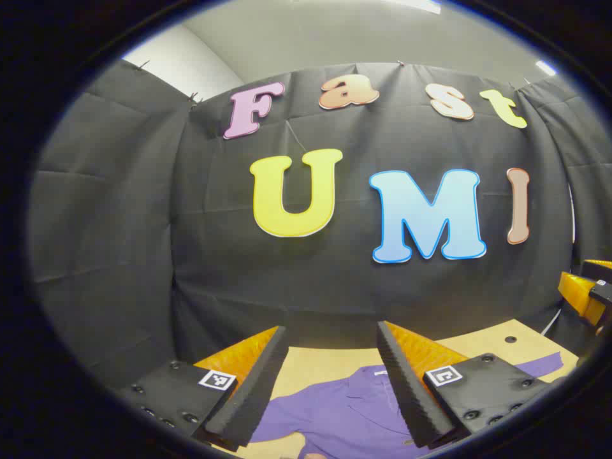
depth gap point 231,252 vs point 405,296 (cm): 18.7
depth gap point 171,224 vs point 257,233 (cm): 11.9
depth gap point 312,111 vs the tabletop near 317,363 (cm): 21.2
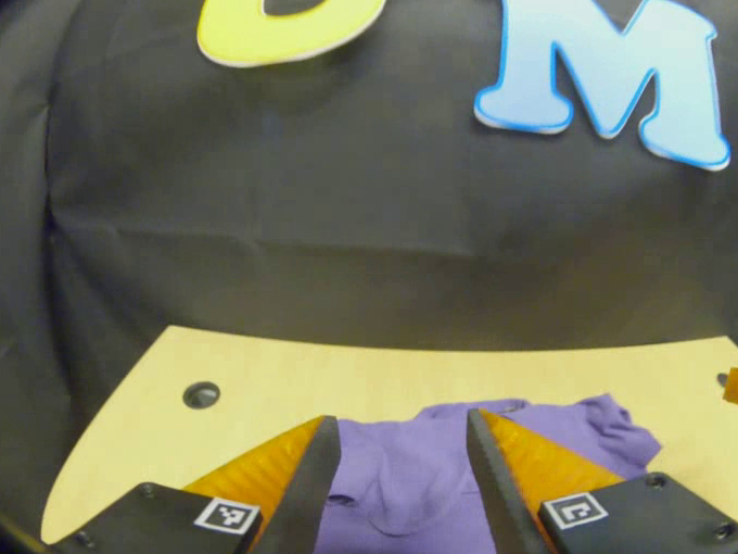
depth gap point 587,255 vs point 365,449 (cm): 6.2
